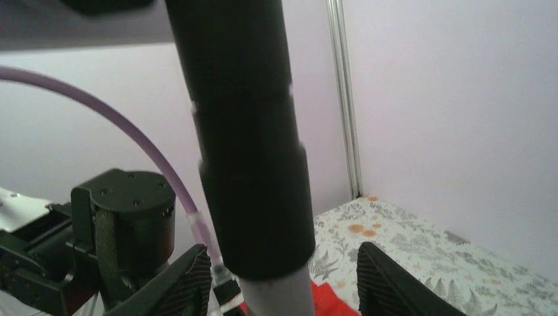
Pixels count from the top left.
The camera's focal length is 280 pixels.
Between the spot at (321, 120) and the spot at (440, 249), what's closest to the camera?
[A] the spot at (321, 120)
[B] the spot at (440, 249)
B
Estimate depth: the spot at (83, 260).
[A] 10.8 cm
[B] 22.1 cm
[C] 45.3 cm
B
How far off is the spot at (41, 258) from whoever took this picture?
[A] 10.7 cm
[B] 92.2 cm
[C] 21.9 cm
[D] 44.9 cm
C
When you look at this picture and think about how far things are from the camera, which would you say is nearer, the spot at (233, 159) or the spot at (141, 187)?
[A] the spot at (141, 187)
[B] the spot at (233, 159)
B
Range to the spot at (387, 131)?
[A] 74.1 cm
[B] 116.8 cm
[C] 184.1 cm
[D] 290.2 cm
A
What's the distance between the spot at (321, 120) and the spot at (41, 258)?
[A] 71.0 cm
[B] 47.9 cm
A
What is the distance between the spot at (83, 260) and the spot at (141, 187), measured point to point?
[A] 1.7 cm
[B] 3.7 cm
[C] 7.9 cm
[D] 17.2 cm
C
